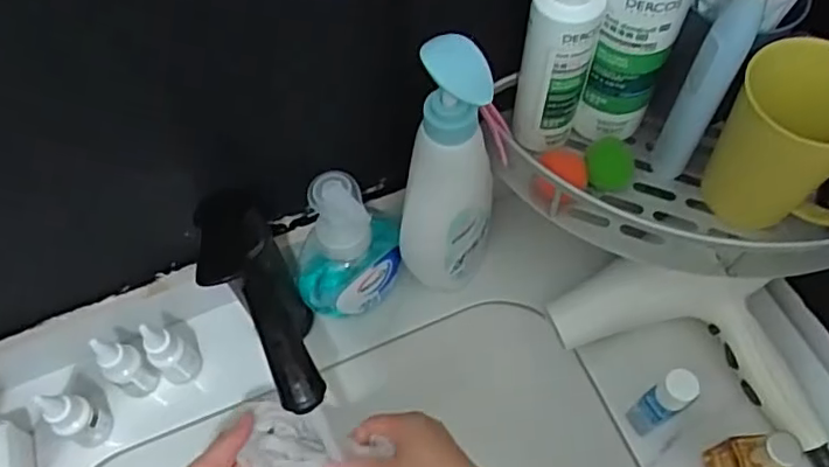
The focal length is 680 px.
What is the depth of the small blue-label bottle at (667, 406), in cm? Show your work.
Edges: (633, 428), (695, 374)
Real span ~ 6.0 cm
Span in the image = sqrt((695 - 633)**2 + (428 - 374)**2) = 82 px
Distance from the camera = focal length * real span / span in the image = 680 * 6.0 / 82 = 49.8 cm
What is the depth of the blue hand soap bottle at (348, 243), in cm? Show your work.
Edges: (341, 171), (341, 316)
Real span ~ 11.3 cm
Span in the image = 316 - 171 = 145 px
Distance from the camera = focal length * real span / span in the image = 680 * 11.3 / 145 = 53.0 cm
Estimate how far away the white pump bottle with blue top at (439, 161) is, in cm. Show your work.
Edges: (467, 36), (438, 288)
Real span ~ 18.1 cm
Span in the image = sqrt((467 - 438)**2 + (288 - 36)**2) = 254 px
Distance from the camera = focal length * real span / span in the image = 680 * 18.1 / 254 = 48.5 cm
